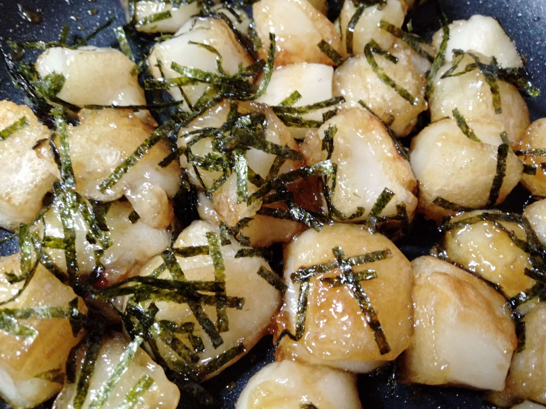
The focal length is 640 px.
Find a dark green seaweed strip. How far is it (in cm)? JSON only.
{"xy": [361, 300], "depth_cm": 15.1}
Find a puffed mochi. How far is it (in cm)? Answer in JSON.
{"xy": [236, 290], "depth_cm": 15.8}
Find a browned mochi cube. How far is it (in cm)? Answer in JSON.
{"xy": [345, 298], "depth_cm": 15.2}
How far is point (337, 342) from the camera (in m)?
0.150
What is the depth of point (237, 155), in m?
0.155
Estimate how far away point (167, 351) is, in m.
0.157
